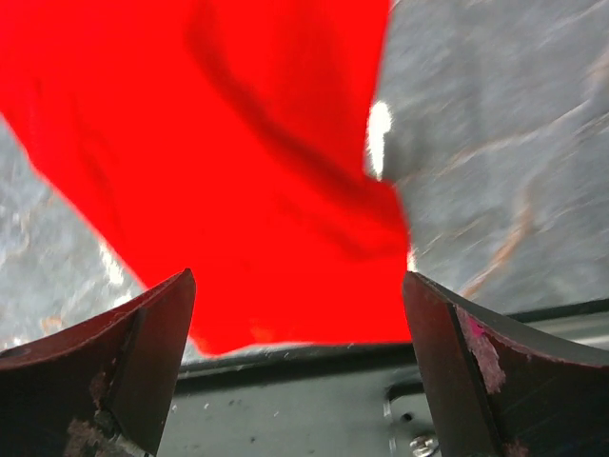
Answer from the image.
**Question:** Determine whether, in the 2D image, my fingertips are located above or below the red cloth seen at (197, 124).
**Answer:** below

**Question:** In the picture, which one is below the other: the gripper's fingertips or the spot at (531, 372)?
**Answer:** the spot at (531, 372)

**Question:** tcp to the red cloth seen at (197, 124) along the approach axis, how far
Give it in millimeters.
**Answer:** about 65 millimeters

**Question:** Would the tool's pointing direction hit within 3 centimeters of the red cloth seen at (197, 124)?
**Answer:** no

